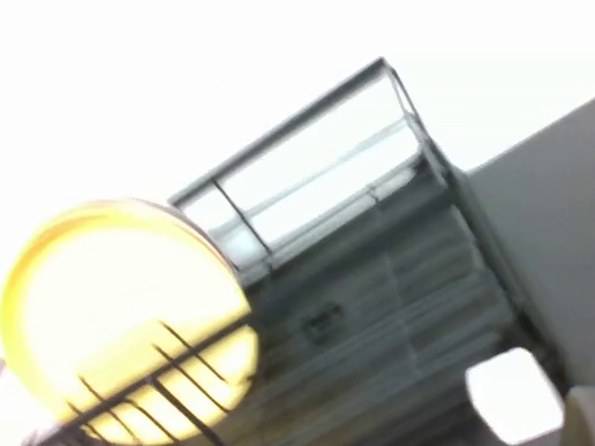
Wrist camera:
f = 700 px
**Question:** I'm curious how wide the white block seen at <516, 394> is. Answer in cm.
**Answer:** 4.4 cm

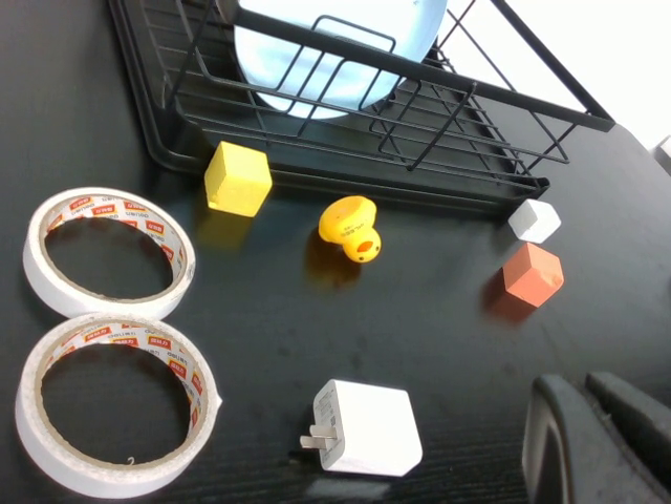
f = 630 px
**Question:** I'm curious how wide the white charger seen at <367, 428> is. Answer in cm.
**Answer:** 6.1 cm

